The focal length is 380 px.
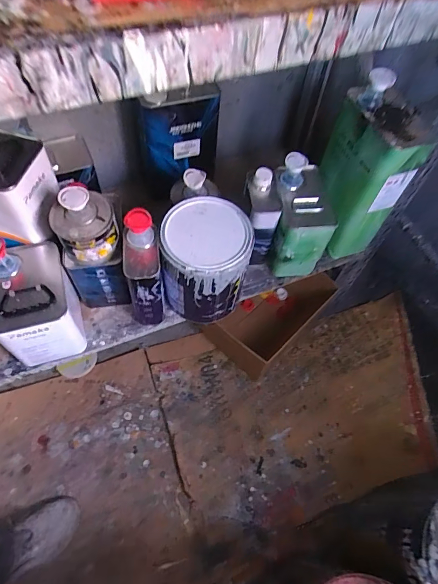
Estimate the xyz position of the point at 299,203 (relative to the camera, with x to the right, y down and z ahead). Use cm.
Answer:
(15.5, -17.1, 72.3)

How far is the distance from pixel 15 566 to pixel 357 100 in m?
1.133

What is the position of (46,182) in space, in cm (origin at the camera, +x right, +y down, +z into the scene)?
(-29.2, -18.5, 63.6)

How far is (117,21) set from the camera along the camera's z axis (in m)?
0.315

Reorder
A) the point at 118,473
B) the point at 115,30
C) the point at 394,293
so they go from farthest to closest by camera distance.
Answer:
the point at 394,293
the point at 118,473
the point at 115,30

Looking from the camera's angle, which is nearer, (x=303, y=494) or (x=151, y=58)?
(x=151, y=58)

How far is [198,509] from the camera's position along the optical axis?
0.909 metres

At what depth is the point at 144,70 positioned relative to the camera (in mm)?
344

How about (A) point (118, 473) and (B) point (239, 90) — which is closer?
(B) point (239, 90)

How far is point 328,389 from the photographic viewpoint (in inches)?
42.74

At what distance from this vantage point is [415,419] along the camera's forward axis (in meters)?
1.052

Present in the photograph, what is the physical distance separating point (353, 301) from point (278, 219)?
736 mm

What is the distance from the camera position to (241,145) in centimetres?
100.5

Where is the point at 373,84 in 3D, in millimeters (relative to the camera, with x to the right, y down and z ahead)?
(256, -344, 623)

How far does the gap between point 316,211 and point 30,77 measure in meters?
0.532

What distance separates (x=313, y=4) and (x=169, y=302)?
52.7 cm

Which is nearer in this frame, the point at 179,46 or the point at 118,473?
the point at 179,46

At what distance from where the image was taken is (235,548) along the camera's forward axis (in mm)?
883

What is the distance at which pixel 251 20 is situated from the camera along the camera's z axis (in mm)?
339

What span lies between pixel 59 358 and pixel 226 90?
661mm

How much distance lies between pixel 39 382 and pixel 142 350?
28.5cm

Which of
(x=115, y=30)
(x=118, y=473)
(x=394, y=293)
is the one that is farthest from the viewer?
(x=394, y=293)

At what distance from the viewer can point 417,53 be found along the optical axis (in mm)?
962
